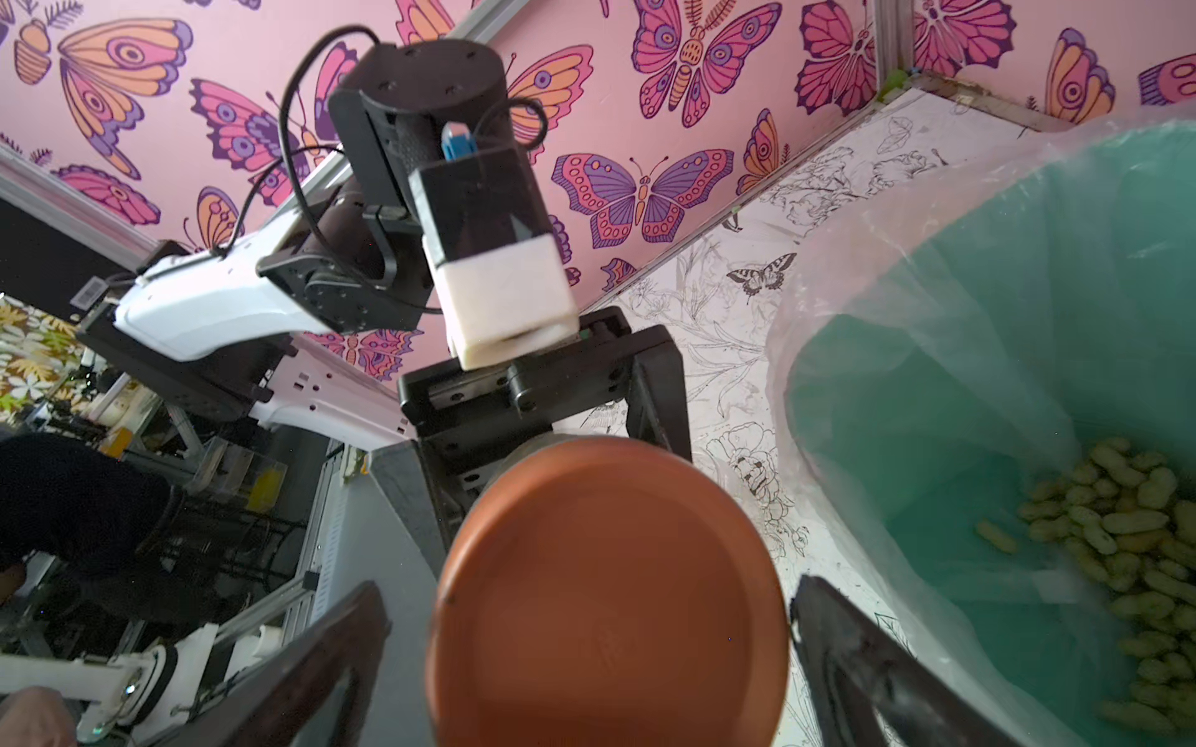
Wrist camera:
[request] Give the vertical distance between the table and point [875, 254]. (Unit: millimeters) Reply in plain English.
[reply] It's 267 mm up.
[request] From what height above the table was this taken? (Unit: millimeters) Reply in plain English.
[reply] The camera is at 454 mm.
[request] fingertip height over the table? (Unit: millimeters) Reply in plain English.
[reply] I'd estimate 364 mm.
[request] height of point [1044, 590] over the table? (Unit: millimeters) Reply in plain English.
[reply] Its height is 24 mm.
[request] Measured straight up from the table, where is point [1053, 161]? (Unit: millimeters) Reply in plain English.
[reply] Its height is 264 mm.
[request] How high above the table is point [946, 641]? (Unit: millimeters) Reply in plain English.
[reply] Its height is 262 mm.
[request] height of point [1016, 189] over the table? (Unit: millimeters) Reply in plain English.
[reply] It's 262 mm up.
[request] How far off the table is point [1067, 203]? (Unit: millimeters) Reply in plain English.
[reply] It's 247 mm up.
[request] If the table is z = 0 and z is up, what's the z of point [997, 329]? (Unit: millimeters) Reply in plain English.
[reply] It's 207 mm up.
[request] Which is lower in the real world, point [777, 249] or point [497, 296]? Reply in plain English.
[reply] Point [777, 249] is lower.
